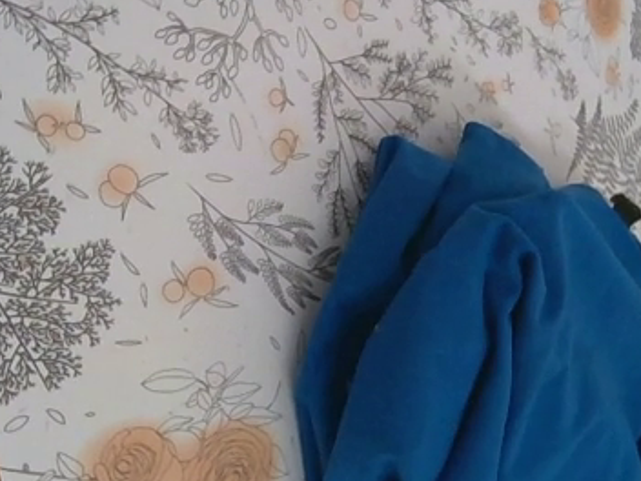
Query: When you look at this photo, can you tell me which of the two, the point at x=594, y=307 or the point at x=223, y=356, is positioned farther away from the camera that took it?
Result: The point at x=594, y=307 is the more distant one.
Query: The point at x=210, y=124 — depth? Report lengths in m.
Result: Its depth is about 0.260 metres.
Query: What distance is the point at x=423, y=405 from the camera at? Report lengths in m.
Result: I'd say 0.259 metres.
Query: Find the distance between the point at x=454, y=423 and the camera. Report lengths in m.
Result: Close to 0.275 metres.
Query: Estimate how far from the lens the point at x=130, y=432 is. Report lengths in m.
Result: 0.252 metres or so.
